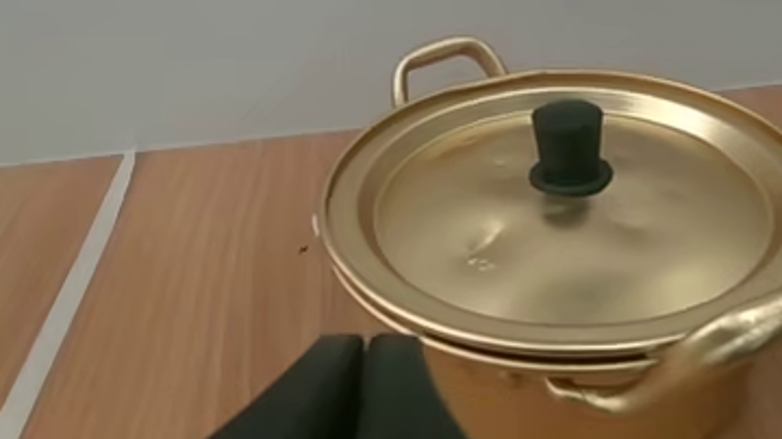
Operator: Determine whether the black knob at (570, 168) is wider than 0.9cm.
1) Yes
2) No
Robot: 1)
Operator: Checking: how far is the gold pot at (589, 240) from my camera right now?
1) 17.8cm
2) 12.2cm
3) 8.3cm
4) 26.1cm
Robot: 4)
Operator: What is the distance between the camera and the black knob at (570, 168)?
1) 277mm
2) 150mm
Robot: 1)
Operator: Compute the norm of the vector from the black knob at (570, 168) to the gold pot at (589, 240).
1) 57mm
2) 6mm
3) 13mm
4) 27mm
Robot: 4)
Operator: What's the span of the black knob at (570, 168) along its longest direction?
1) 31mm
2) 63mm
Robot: 1)
